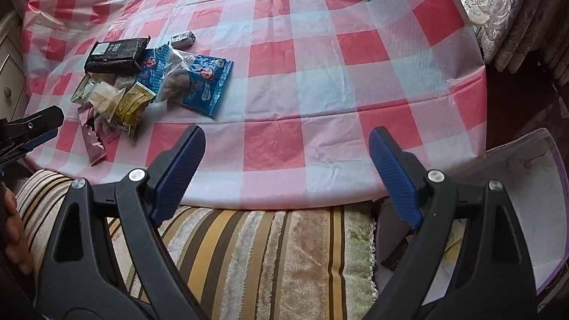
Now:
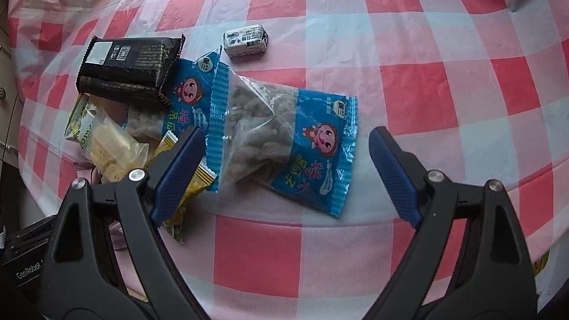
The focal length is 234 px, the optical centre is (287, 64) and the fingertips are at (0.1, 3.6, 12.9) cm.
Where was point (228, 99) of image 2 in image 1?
[166, 61]
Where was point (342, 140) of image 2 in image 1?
[219, 77]
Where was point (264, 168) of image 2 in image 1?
[180, 93]
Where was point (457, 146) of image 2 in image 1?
[293, 82]
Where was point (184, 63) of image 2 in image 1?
[149, 50]
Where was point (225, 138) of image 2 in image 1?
[162, 78]
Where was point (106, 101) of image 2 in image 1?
[103, 74]
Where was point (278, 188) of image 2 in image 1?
[185, 103]
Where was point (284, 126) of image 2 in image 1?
[185, 66]
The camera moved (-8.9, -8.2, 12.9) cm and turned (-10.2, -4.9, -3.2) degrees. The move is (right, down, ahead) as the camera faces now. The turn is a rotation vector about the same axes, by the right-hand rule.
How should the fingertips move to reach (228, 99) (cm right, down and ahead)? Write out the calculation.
Match in image 1: (166, 61)
Lens distortion: large, but it has little effect on this depth
With the camera's turn undone = (166, 61) rotated by (10.2, 4.9, 3.2) degrees = (190, 14)
Shift in y = 14 - 99 = -85 px
Pixels from centre = 14 - 64 = -50 px
Depth = (focal length · move down - pixels from centre · move ahead) / shift = (234 · (-8.2) - (-50) · 12.9) / (-85) = (-1918.8 - (-645)) / (-85) = -1273.8 / (-85) = 15.0 cm
Right of the camera = (x - centre x) · depth / focal length = (228 - 287) · 15.0 / 234 = -3.8 cm
Down from the camera = (y - centre y) · depth / focal length = (99 - 64) · 15.0 / 234 = 2.2 cm
From the fingertips = (right, down, depth) - fingertips = (-3.8, 2.2, 15.0) - (0.1, 3.6, 12.9) = (-3.9, -1.4, 2.1) cm
Would the fingertips close on that exact spot? no
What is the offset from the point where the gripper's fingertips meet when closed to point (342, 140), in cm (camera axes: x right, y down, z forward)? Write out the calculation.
Match in image 1: (219, 77)
Lens distortion: small
With the camera's turn undone = (219, 77) rotated by (10.2, 4.9, 3.2) degrees = (240, 32)
Shift in y = 32 - 140 = -108 px
Pixels from centre = 32 - 64 = -32 px
Depth = (focal length · move down - pixels from centre · move ahead) / shift = (234 · (-8.2) - (-32) · 12.9) / (-108) = (-1918.8 - (-412.8)) / (-108) = -1506 / (-108) = 13.9 cm
Right of the camera ≈ 3.5 cm
Down from the camera ≈ 4.8 cm
From the fingertips = (right, down, depth) - fingertips = (3.5, 4.8, 13.9) - (0.1, 3.6, 12.9) = (3.4, 1.2, 1.0) cm
Would the fingertips close on that exact spot? maybe
